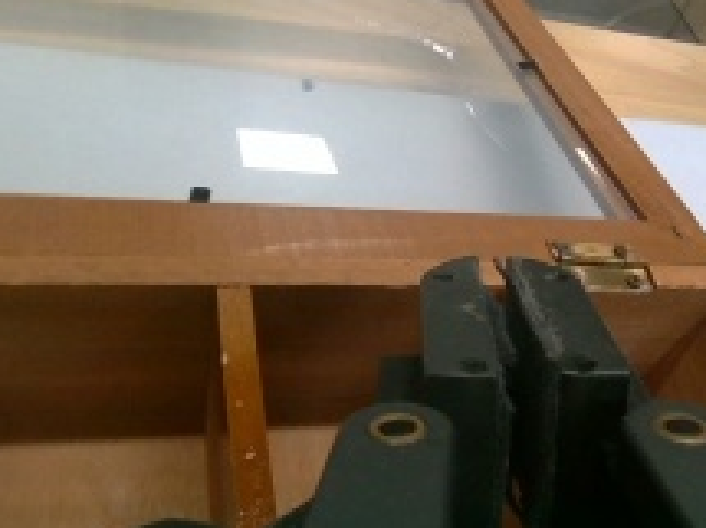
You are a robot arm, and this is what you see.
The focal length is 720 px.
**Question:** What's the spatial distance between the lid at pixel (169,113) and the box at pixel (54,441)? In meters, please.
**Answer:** 0.114

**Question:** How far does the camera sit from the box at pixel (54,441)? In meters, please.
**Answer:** 0.165

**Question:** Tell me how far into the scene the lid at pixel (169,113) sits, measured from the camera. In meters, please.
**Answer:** 0.237

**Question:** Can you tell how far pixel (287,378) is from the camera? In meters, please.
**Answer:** 0.167

